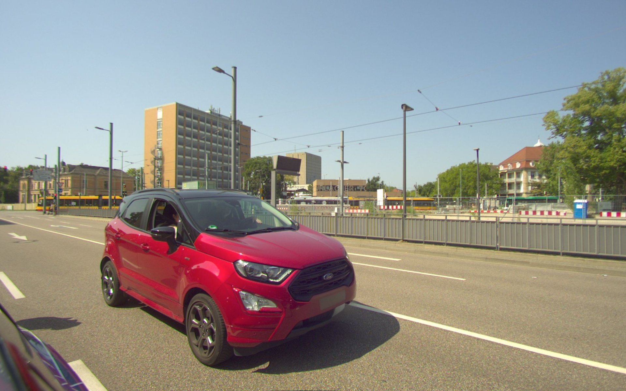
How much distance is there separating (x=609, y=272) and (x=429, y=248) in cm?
418

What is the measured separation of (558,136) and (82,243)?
65261 mm

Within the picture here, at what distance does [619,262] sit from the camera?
7.42 meters

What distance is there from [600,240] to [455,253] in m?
3.21

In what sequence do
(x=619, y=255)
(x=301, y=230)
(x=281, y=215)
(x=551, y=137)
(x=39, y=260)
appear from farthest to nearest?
(x=551, y=137)
(x=39, y=260)
(x=619, y=255)
(x=281, y=215)
(x=301, y=230)

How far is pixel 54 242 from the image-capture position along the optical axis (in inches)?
488

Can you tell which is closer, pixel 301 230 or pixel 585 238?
pixel 301 230

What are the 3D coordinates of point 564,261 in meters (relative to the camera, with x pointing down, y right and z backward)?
(1.61, 6.31, -7.99)

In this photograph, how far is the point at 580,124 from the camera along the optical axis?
4981cm

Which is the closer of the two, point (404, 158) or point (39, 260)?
point (39, 260)

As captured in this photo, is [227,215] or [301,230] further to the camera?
[227,215]

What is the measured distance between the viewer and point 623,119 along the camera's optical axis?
1731 inches

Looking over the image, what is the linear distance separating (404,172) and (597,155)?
50.5 metres

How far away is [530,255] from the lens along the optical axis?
8.52 metres

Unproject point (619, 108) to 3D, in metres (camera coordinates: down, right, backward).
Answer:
(-11.30, 42.14, -44.01)

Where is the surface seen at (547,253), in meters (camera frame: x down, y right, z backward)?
(1.51, 6.34, -8.63)

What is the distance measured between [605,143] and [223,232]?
6426 centimetres

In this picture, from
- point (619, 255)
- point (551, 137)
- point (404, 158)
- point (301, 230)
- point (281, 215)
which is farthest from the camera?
point (551, 137)

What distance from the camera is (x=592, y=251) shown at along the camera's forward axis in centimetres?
782

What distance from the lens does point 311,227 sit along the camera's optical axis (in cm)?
394

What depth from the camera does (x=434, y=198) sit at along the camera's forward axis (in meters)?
24.8

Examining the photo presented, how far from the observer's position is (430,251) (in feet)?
32.6

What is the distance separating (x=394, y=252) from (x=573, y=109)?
5522cm
